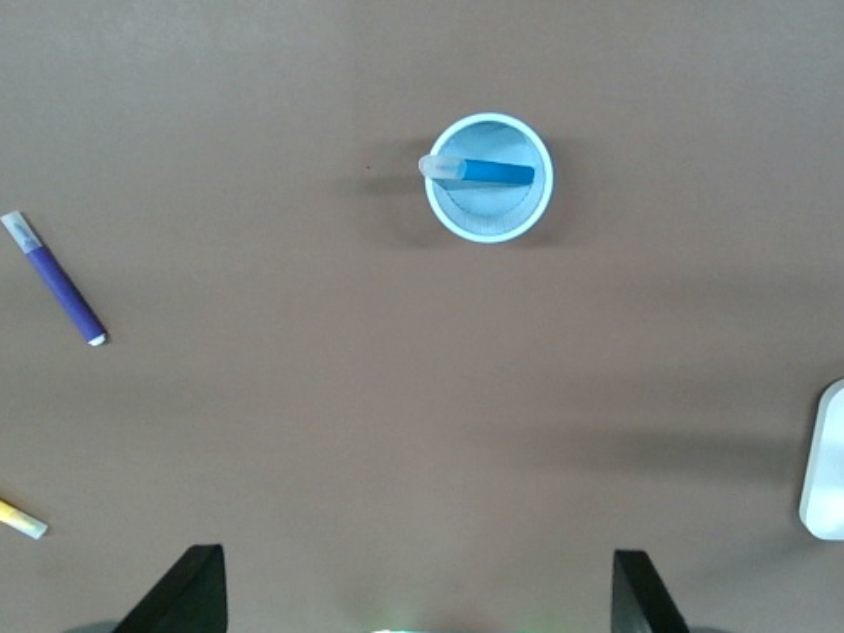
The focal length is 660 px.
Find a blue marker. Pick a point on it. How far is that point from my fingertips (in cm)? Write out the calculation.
Where the fingertips would meet: at (425, 565), depth: about 16.4 cm
Blue marker: at (43, 259), depth: about 57.7 cm
Forward = object depth - fingertip depth = 57.7 - 16.4 = 41.3 cm
Right of the fingertips: about -36.5 cm
Down from the fingertips: about -11.9 cm
Distance = sqrt(forward^2 + right^2 + down^2) = sqrt(41.3^2 + (-36.5)^2 + (-11.9)^2) = 56.4 cm
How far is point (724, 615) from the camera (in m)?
0.694
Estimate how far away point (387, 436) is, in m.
0.634
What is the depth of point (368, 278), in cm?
58.7
